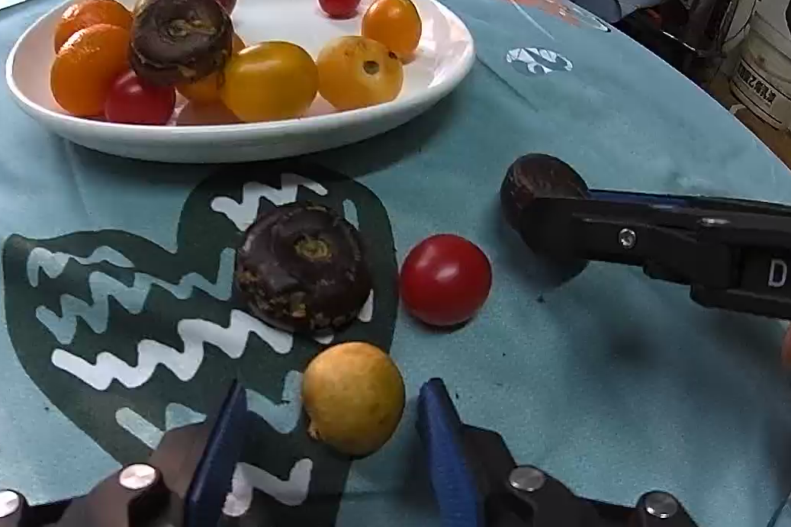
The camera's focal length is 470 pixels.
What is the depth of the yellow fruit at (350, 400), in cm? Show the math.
Physical span ≈ 2.6 cm
Edge pixels: (301, 400), (405, 400)
Span in pixels = 405 − 301 = 104 px
Distance from the camera = focal length × physical span ÷ span in pixels = 470 × 2.6 ÷ 104 = 11.8 cm
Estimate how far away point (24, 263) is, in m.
0.138
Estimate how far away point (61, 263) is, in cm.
13.8
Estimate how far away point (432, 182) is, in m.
0.190
